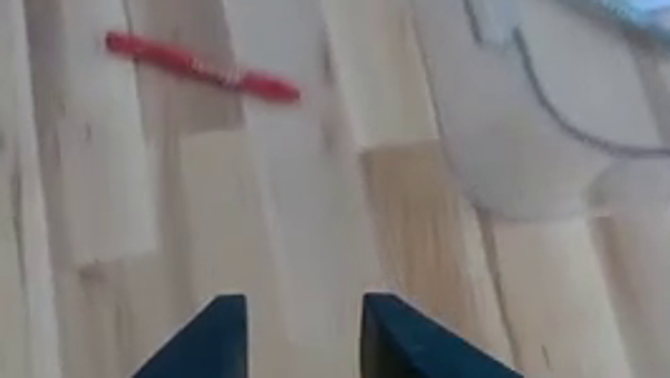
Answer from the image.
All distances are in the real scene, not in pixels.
Q: distance from the spot at (633, 154) to the spot at (94, 288)?
A: roughly 240 millimeters
Q: Next, the distance between the spot at (575, 225) and the spot at (137, 165).
A: roughly 188 millimeters
Q: Does the spot at (575, 225) fall at a range of less than 730 millimeters from the camera? Return a boolean.
A: true
Q: From the camera, how far is the spot at (94, 288)?
A: roughly 319 millimeters
Q: is the camera less than 300 millimeters away from the spot at (618, 46)
Return a boolean.
A: false
Q: Let me know the depth of the spot at (633, 154).
A: roughly 378 millimeters
Q: Depth to the spot at (137, 165), please.
A: roughly 338 millimeters
